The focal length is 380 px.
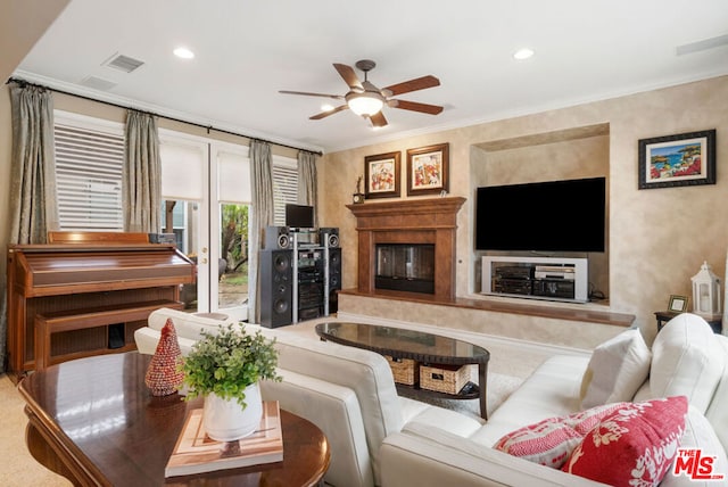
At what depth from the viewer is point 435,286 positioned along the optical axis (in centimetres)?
522

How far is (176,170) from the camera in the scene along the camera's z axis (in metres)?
4.62

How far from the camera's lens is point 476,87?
3854mm

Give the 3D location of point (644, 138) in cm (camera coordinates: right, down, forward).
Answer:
(281, -105, 384)

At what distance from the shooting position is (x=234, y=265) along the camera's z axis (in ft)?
17.6

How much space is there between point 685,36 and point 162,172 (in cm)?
510

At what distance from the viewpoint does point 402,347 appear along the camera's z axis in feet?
8.84

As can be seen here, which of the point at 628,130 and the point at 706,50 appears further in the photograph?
the point at 628,130

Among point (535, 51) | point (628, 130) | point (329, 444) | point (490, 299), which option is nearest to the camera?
point (329, 444)

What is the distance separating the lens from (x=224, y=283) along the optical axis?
5.24 meters

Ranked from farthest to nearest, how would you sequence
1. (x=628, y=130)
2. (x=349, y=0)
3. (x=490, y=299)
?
1. (x=490, y=299)
2. (x=628, y=130)
3. (x=349, y=0)

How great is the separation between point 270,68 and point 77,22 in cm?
137

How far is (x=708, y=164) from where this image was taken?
353 centimetres

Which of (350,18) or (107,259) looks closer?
(350,18)

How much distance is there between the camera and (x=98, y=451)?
973mm

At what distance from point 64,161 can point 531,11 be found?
168 inches

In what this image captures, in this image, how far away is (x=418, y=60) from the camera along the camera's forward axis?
326cm

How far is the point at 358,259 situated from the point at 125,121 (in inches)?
137

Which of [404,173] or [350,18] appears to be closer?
[350,18]

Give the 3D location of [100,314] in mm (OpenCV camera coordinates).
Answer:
(-2252, 608, 3273)

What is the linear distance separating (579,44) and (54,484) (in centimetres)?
436

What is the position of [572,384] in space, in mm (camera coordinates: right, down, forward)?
(1097, 738, 2012)

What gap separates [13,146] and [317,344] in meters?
3.80
